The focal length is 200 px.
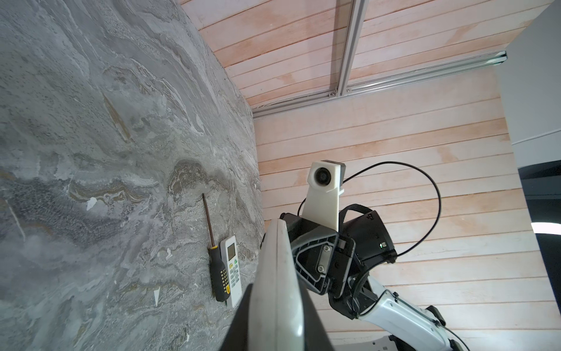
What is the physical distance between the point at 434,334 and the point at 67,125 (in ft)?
1.871

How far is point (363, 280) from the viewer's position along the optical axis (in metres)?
0.298

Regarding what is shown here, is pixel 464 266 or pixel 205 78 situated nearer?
pixel 205 78

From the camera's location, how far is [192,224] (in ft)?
1.112

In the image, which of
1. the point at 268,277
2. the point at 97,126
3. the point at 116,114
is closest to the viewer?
the point at 268,277

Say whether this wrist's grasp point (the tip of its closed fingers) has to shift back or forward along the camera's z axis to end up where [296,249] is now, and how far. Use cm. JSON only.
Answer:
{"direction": "forward", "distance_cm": 8.8}

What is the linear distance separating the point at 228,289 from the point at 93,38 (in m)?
0.389

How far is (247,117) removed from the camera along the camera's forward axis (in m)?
0.745

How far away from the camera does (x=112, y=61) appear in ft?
0.759

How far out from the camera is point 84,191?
186 mm

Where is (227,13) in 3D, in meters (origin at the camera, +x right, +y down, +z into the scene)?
(-0.109, -0.364, 0.456)

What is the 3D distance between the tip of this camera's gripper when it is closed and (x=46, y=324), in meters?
0.188

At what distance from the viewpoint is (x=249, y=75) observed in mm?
664

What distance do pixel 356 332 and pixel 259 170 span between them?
0.701 meters

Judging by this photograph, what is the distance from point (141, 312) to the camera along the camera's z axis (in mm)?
224

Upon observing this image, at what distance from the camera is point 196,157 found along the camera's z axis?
37.8 centimetres

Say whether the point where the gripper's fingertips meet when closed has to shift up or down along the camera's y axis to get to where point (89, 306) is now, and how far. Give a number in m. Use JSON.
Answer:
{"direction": "down", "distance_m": 0.055}

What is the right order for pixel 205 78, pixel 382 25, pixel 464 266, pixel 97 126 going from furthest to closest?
pixel 464 266
pixel 382 25
pixel 205 78
pixel 97 126

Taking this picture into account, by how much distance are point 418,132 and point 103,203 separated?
95.5cm

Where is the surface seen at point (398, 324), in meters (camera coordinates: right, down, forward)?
(0.209, 0.224, 0.329)

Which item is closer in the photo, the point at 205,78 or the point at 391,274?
the point at 205,78

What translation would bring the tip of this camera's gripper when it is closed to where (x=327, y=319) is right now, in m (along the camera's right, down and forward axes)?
(0.211, 0.456, 0.674)

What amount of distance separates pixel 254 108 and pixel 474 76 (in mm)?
866

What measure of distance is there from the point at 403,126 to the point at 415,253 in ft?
1.504

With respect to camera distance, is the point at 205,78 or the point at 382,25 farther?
the point at 382,25

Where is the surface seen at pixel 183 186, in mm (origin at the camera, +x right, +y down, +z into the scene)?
(-151, 8, 326)

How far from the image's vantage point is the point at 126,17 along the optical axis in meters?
0.260
